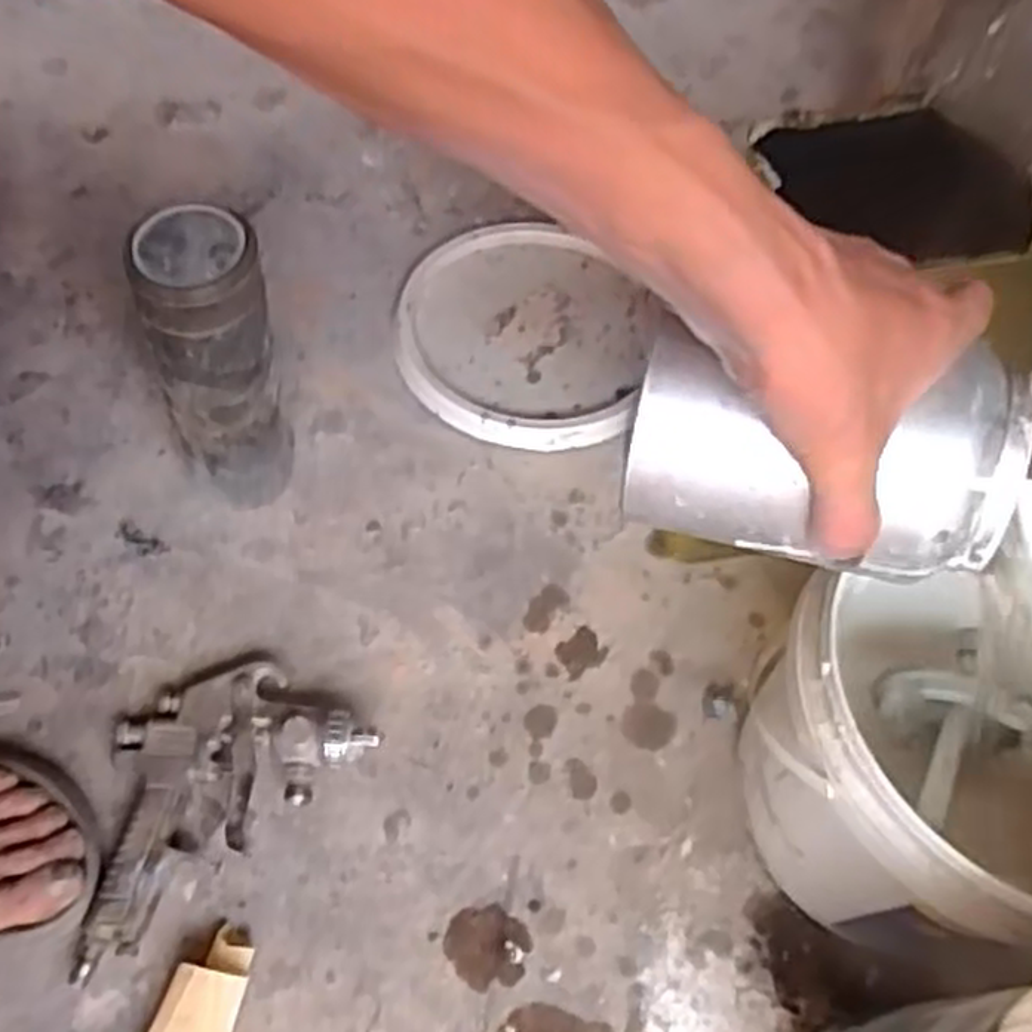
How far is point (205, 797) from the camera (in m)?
0.568
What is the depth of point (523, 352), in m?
0.738
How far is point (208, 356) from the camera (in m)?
0.581
